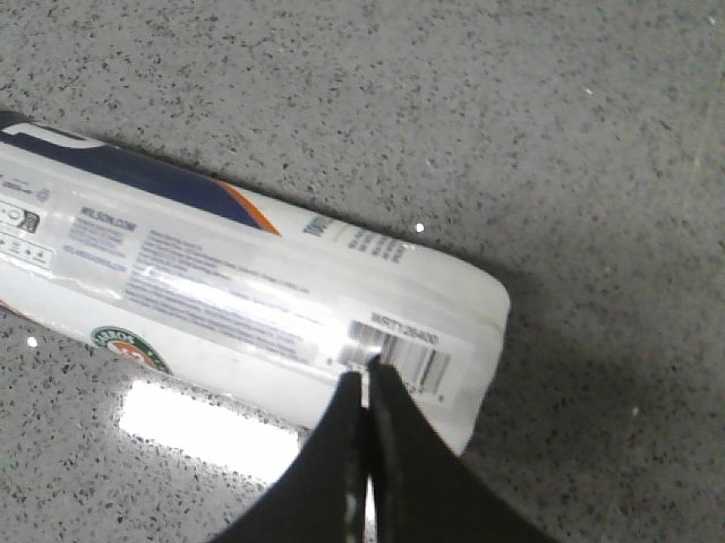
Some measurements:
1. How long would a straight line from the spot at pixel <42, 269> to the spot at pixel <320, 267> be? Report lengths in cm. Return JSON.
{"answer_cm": 8.7}
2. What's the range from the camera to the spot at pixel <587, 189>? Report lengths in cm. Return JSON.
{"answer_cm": 23.7}
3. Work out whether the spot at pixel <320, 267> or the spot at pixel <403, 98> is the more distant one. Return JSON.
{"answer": "spot at pixel <403, 98>"}
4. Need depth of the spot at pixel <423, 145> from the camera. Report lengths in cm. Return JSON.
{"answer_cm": 24.6}
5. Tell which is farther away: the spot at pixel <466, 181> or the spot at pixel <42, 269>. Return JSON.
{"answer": "spot at pixel <466, 181>"}
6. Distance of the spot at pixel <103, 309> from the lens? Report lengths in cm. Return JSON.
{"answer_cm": 17.2}
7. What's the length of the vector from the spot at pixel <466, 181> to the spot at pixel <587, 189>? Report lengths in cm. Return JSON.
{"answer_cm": 5.1}
